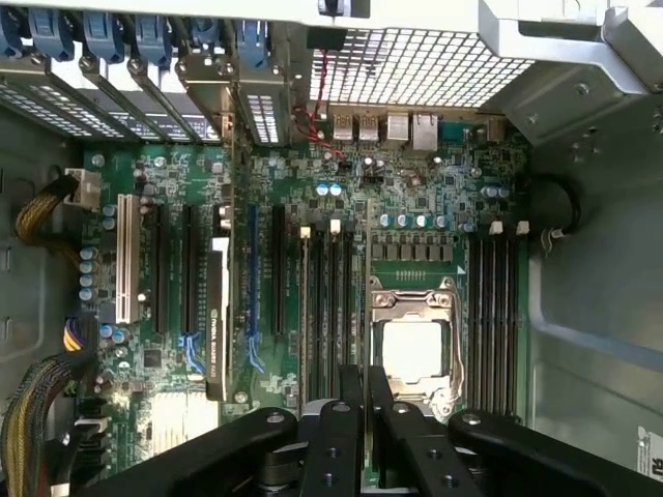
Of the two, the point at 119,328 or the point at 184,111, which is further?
the point at 119,328

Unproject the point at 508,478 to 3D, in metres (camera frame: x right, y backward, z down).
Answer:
(0.040, -0.092, 0.051)

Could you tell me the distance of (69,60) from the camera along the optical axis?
0.568 feet

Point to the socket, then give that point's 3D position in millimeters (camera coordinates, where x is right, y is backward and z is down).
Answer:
(414,347), at (60, -291, 67)

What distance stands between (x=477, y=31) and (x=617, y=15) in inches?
2.63

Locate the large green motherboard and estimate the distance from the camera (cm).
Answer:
(414, 206), 29.9 cm

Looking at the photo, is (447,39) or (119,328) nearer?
(447,39)

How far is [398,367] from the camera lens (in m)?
0.290

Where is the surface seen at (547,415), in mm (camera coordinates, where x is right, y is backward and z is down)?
(153, -285, 115)

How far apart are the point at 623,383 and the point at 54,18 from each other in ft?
1.044

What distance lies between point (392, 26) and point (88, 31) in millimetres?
120

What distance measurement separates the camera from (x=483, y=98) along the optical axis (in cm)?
24.9

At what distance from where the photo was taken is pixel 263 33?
0.165 metres

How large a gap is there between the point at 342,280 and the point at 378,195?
0.067 m

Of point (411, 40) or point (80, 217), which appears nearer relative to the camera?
point (411, 40)

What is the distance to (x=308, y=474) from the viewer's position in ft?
0.251

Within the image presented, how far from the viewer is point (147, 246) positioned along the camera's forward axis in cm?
28.3

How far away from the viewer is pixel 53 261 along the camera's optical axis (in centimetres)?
25.8

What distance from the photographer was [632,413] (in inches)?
8.28
